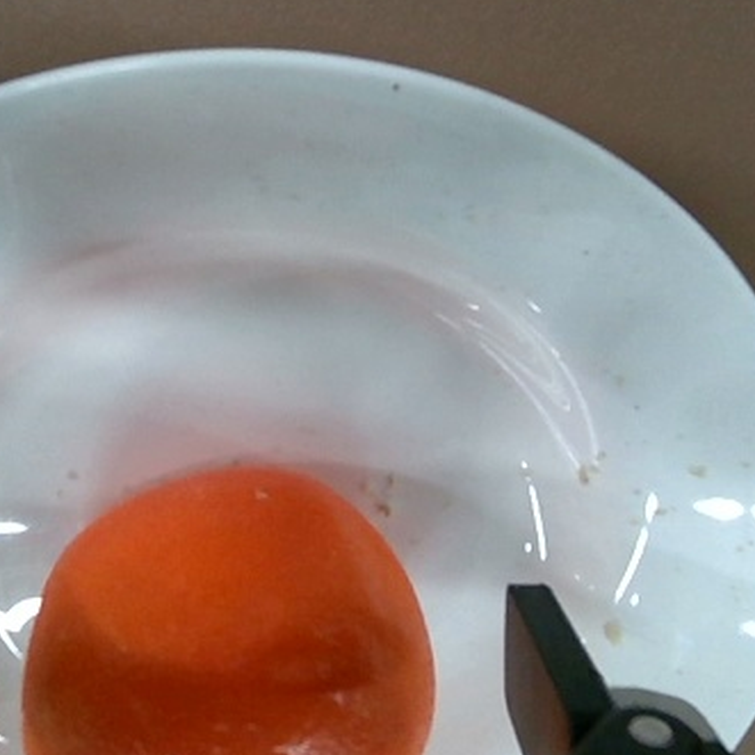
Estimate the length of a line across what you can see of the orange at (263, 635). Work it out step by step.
Physical size ≈ 6.8 cm
Opposite edges: (33, 635), (427, 635)
Size in pixels = 427 − 33 = 394 px
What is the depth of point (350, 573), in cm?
15.0
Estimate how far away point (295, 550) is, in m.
0.15
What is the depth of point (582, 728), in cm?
11.2
